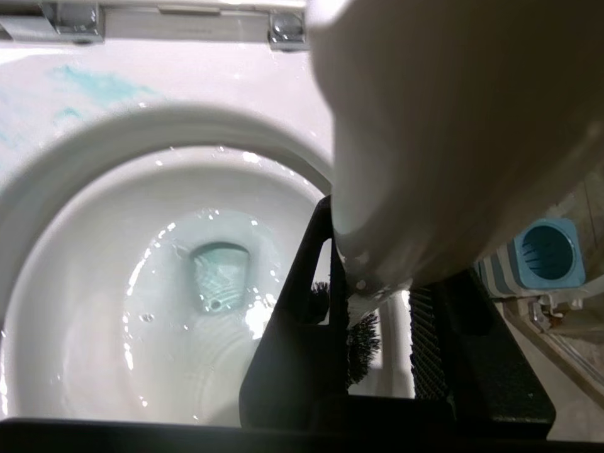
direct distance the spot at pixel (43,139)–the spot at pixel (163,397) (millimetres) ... 248
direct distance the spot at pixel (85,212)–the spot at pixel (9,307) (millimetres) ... 86
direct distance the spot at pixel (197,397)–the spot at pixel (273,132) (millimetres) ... 266
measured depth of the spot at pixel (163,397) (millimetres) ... 391
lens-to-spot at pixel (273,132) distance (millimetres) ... 312
